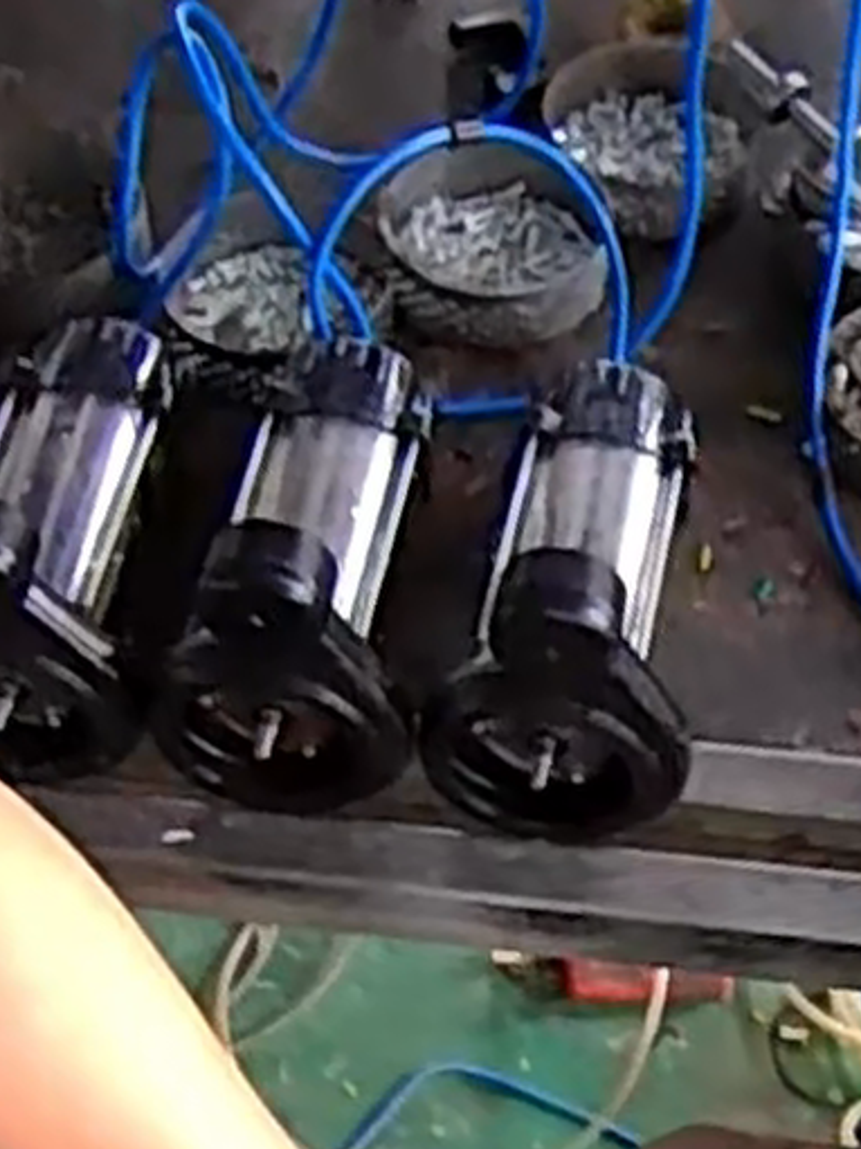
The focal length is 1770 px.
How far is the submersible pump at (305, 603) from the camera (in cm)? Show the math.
Edges: (309, 342), (279, 814)
Physical size ≈ 22.8 cm
Size in the image = sqrt((309 - 279)^2 + (814 - 342)^2) = 473 px
Depth = focal length * physical size / size in the image = 1770 * 22.8 / 473 = 85.3 cm
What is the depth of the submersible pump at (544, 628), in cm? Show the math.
Edges: (590, 361), (581, 842)
Physical size ≈ 22.9 cm
Size in the image = sqrt((590 - 581)^2 + (842 - 361)^2) = 481 px
Depth = focal length * physical size / size in the image = 1770 * 22.9 / 481 = 84.3 cm
